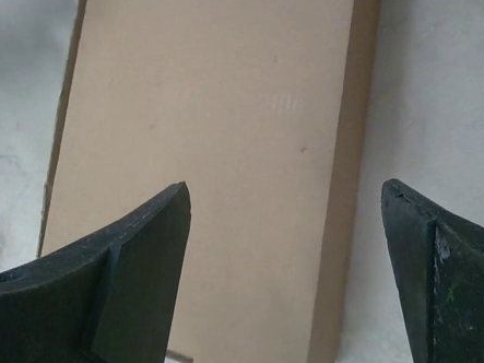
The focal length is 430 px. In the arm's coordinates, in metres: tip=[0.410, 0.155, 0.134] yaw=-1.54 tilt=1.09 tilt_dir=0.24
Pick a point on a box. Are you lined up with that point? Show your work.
Box: at (219, 75)
Where the gripper would land if lowered vertically: (333, 194)
Gap right in the image ≈ -0.061 m
Gap up in the image ≈ 0.064 m
Image right, in the arm's axes = (cos(yaw), sin(yaw)) = (cos(-1.54), sin(-1.54)) = (0.031, -1.000)
Image up, in the arm's axes = (-sin(yaw), cos(yaw)) = (1.000, 0.031)
Move = gap right × image right + gap up × image up = -0.061 × (0.031, -1.000) + 0.064 × (1.000, 0.031) = (0.062, 0.063) m
Goal = tip + move = (0.410, 0.155) + (0.062, 0.063) = (0.472, 0.218) m
Distance to move = √(0.062² + 0.063²) = 0.088 m
Lined up (within 0.02 m)? 0.088 ≥ 0.02, so no
